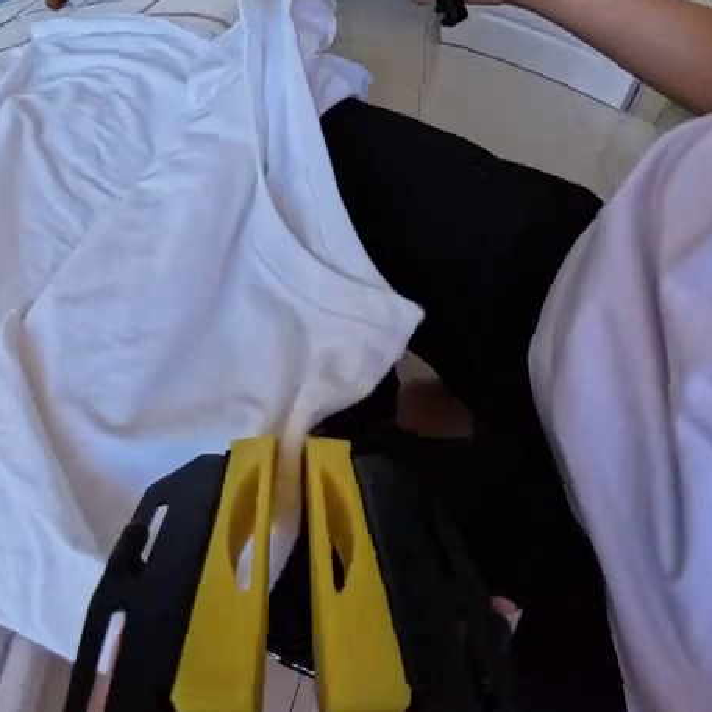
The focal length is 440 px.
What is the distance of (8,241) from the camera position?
21.4cm

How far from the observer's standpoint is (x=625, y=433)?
0.166 metres

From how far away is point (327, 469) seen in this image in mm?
106

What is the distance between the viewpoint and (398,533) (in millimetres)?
86

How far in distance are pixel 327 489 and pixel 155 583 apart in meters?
0.048

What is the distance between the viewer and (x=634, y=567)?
0.148 metres

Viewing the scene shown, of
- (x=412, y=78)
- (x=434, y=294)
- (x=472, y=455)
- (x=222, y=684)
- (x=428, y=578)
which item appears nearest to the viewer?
(x=222, y=684)

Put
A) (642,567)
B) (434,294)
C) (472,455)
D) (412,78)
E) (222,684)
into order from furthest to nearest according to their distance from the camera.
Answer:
(412,78), (434,294), (472,455), (642,567), (222,684)

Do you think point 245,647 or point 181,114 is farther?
point 181,114

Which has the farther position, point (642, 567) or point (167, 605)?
point (642, 567)

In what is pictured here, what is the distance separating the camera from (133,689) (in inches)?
1.86

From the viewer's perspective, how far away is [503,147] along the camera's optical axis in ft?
4.341

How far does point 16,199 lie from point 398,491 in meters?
0.301

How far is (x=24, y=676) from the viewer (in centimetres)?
17.0

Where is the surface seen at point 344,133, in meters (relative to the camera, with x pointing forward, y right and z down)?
(0.311, -0.003, -0.166)

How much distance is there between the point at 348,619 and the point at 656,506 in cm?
14.3

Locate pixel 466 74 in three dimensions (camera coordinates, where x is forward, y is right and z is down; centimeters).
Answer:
(155.0, 46.1, -110.7)

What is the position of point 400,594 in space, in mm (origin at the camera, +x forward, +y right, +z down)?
(72, 10, 43)

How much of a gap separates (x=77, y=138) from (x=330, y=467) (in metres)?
0.326

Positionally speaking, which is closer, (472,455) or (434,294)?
(472,455)

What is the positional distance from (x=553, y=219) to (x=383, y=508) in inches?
10.59

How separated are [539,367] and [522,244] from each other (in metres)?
0.095

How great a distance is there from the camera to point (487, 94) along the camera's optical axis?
1.497 metres
